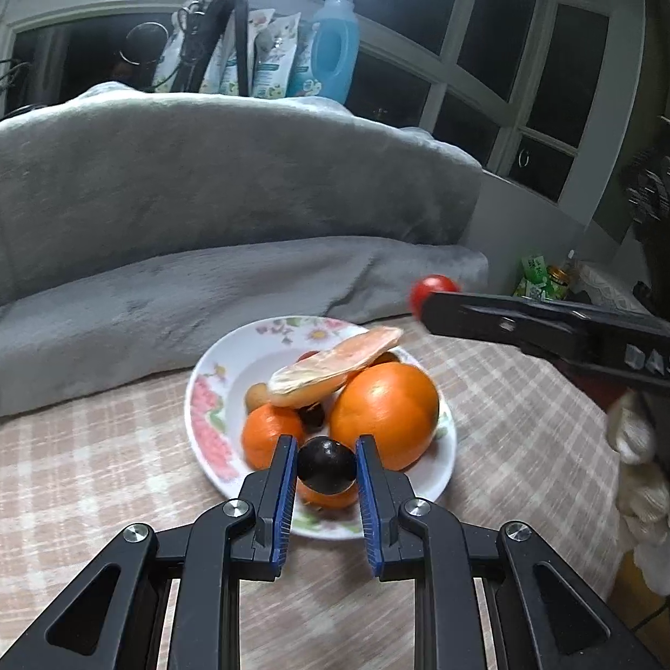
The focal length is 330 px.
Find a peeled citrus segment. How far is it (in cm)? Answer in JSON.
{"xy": [307, 381], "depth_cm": 17.6}
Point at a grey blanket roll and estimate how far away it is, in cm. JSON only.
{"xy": [127, 323], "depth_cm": 19.4}
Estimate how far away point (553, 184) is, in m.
1.328
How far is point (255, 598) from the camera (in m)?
0.139
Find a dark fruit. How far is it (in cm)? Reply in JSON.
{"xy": [325, 462], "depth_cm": 11.1}
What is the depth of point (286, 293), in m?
0.279
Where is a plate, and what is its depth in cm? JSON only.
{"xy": [244, 359], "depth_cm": 23.3}
